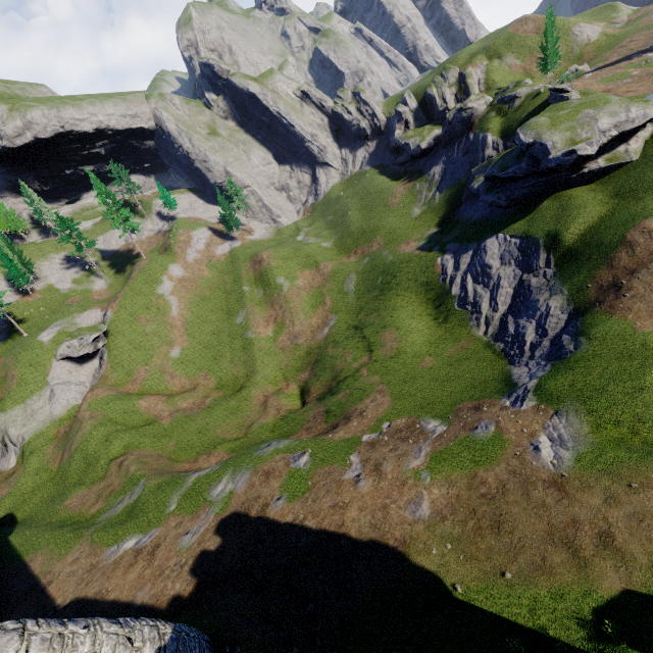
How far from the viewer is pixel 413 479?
2033 cm

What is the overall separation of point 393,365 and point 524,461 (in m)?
18.2

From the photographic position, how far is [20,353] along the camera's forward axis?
4841 cm

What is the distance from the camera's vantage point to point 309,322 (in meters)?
50.5

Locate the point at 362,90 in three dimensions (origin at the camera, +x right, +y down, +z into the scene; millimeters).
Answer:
(7883, -51409, 71062)

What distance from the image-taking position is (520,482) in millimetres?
17531

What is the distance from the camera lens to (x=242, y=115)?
3073 inches

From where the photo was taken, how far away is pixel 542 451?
60.4 feet

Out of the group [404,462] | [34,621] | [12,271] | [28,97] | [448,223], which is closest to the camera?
[34,621]

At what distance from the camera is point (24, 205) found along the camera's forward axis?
229ft

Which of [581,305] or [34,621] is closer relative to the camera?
[34,621]

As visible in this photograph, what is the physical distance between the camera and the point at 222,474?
26828mm

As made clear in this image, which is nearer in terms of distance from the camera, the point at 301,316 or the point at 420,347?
the point at 420,347

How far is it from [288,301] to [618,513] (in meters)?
44.9

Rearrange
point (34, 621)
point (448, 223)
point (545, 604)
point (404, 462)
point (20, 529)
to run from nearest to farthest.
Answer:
point (34, 621) → point (545, 604) → point (404, 462) → point (20, 529) → point (448, 223)

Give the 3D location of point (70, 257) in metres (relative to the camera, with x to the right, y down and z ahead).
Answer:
(-48.39, -13.04, 61.81)

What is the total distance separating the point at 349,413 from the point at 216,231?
5429 cm

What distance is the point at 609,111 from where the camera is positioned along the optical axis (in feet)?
101

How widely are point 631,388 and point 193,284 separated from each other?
6036 centimetres

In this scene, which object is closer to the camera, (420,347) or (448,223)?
(420,347)

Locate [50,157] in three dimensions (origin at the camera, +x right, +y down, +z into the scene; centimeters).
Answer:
(-5627, -3443, 6656)

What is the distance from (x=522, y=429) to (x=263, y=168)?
7544 centimetres

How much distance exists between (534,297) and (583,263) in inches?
180
